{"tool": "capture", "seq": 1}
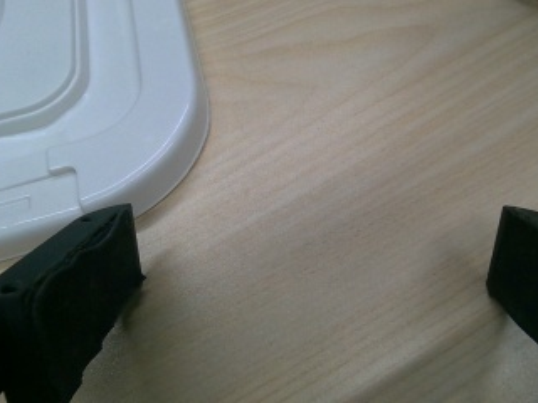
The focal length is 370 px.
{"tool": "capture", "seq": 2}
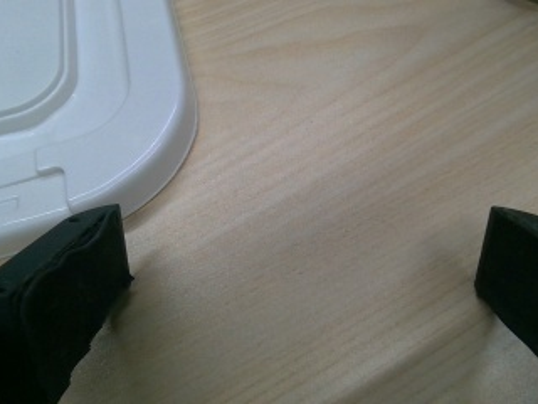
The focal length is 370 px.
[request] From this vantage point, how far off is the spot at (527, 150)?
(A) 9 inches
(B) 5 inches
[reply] B
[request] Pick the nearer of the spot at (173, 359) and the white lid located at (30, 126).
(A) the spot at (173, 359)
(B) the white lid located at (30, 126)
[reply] A
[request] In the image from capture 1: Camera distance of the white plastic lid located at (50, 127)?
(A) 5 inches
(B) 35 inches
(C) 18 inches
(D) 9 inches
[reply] A
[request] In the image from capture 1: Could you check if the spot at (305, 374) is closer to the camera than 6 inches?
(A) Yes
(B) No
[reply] A
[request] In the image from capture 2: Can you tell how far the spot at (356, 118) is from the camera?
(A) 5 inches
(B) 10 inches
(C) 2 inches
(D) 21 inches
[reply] A
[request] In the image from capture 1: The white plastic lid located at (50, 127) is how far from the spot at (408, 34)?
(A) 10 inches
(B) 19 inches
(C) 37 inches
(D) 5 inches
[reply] D
